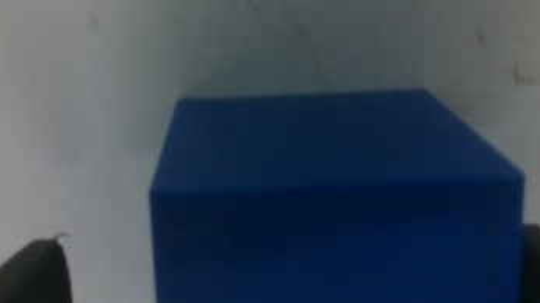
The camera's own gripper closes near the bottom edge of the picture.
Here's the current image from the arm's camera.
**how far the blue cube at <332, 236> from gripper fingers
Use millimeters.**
25 millimeters

